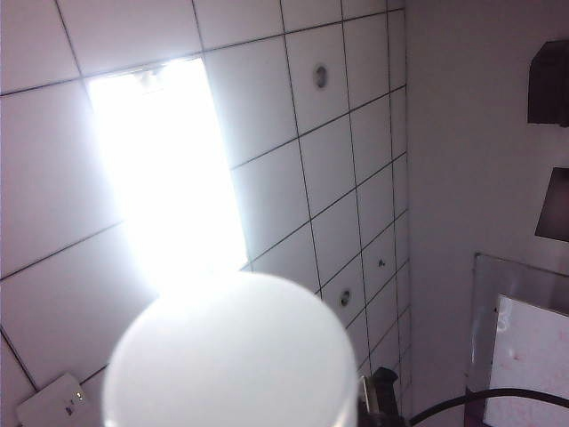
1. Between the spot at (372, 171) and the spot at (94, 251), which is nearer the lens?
the spot at (94, 251)
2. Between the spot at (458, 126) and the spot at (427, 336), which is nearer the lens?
the spot at (458, 126)
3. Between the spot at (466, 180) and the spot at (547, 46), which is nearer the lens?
the spot at (547, 46)
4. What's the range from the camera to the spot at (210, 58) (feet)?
6.2 feet
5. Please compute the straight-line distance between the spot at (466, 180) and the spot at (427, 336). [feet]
5.9 feet
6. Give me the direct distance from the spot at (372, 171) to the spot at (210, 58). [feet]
5.5 feet
